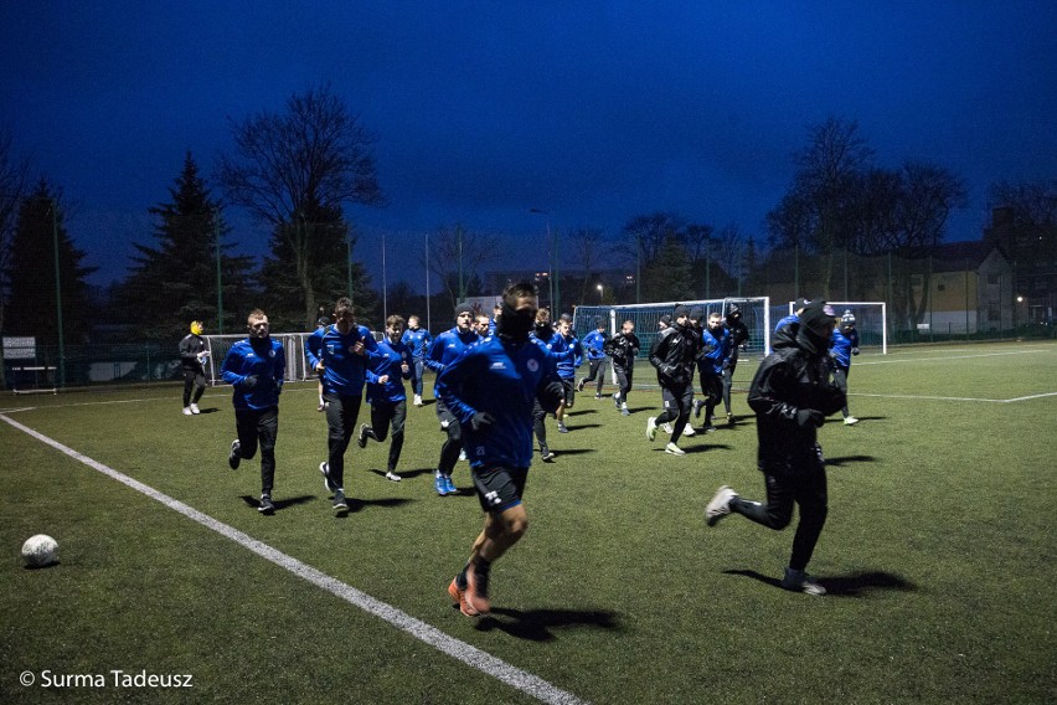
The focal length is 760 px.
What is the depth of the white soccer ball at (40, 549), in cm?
641.8
